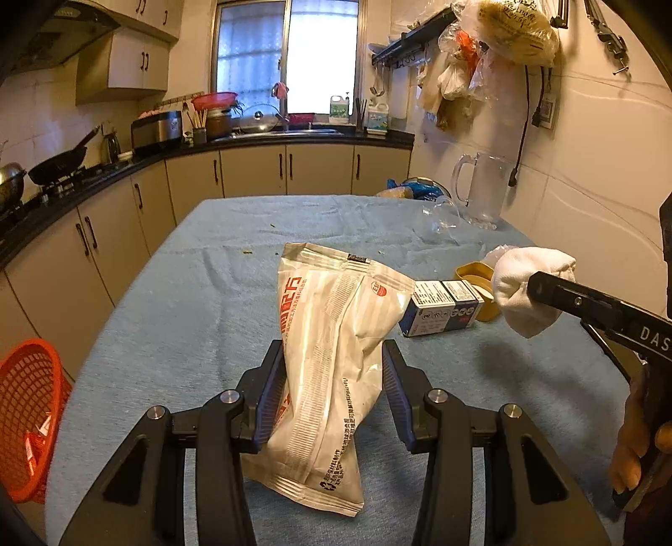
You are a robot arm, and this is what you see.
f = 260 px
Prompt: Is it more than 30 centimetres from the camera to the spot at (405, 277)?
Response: No.

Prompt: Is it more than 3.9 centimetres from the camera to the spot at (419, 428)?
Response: Yes.

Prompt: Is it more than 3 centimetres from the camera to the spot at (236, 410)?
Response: Yes.

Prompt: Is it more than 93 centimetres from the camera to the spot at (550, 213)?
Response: No.

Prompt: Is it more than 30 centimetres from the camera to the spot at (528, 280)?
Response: No.

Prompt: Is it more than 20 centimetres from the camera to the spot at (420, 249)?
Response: Yes.

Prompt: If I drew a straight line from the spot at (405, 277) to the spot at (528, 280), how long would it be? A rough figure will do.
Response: 9 centimetres.

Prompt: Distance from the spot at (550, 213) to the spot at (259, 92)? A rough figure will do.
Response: 198 centimetres.

